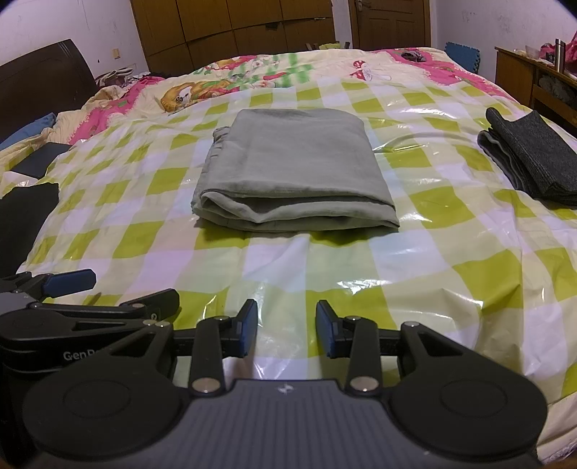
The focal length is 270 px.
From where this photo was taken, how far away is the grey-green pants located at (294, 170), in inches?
10.5 in
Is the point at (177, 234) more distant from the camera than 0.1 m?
yes
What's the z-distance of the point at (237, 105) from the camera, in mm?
566 mm
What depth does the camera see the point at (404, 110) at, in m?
0.420 m
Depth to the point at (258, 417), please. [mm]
47 mm
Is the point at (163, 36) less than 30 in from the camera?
no
